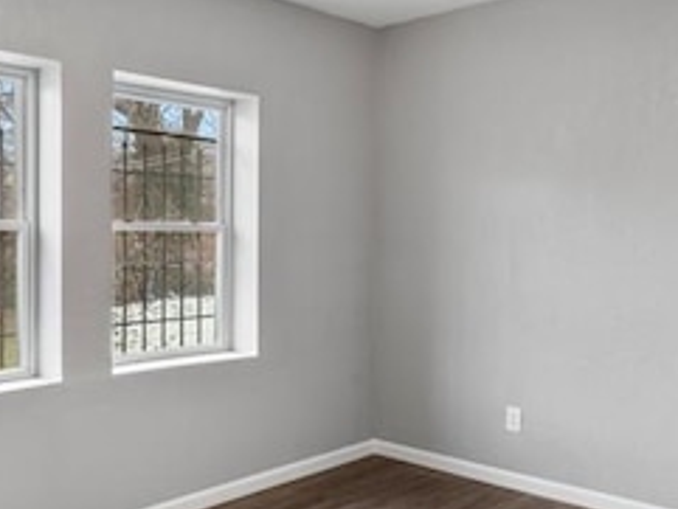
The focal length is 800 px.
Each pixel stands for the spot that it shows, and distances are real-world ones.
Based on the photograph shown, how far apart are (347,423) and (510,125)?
1.93m

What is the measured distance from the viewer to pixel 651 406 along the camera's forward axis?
3.94 meters

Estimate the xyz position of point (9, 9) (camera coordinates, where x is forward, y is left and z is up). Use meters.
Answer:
(3.03, 1.31, 0.97)

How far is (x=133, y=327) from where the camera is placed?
149 inches

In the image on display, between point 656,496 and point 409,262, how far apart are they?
5.70ft

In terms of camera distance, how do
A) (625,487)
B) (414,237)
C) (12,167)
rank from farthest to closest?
(414,237) → (625,487) → (12,167)

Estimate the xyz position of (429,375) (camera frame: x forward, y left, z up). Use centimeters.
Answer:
(469, -49, -70)

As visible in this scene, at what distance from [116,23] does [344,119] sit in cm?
164

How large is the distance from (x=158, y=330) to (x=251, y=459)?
2.76ft

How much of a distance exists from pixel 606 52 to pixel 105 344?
2761mm

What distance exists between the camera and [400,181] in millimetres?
4809

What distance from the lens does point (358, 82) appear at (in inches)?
190

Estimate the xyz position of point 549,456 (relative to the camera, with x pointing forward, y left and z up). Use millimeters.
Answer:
(4249, -1051, -1037)

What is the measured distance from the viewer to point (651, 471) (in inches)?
155

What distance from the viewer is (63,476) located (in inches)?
127

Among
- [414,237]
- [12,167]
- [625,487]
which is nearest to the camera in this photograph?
[12,167]

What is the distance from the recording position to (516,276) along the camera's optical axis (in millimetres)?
4369

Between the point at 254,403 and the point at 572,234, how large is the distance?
1828mm

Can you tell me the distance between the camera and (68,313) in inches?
129

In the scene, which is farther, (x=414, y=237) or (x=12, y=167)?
(x=414, y=237)

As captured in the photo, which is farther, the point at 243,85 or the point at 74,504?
the point at 243,85

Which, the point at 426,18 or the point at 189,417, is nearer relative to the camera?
the point at 189,417

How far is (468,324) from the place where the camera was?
4.54 meters
